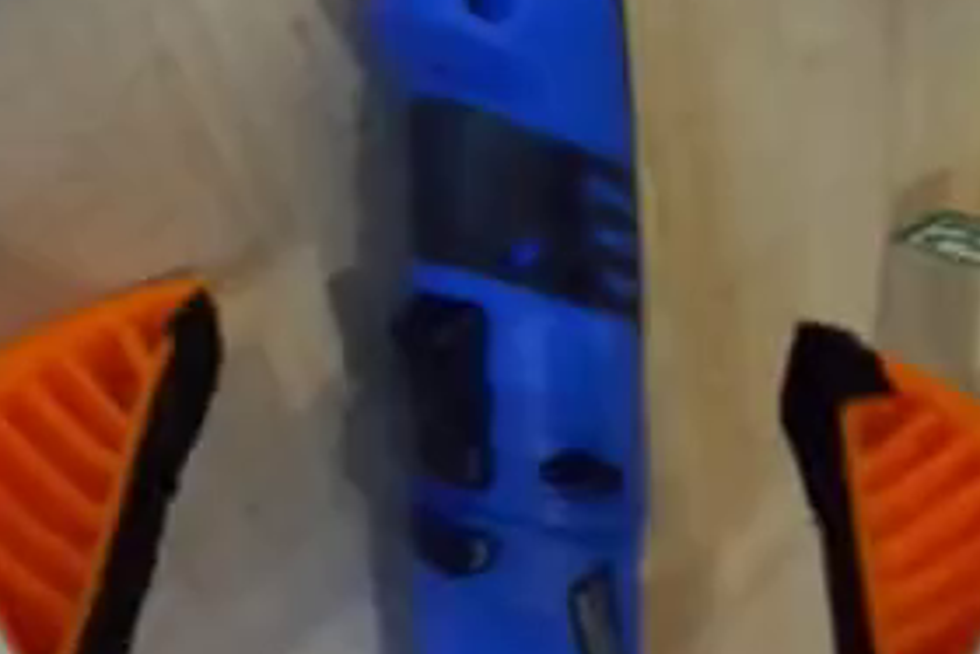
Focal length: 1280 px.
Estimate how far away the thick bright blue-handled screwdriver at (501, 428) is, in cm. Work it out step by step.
True size ≈ 4.2 cm
Edges: (397, 434), (642, 422)
Size in pixels = √((642 − 397)² + (434 − 422)²) = 245 px
Distance = focal length × true size ÷ size in pixels = 1280 × 4.2 ÷ 245 = 21.9 cm
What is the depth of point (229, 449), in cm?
21.6
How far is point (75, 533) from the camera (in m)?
0.156
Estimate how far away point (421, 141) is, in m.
0.195
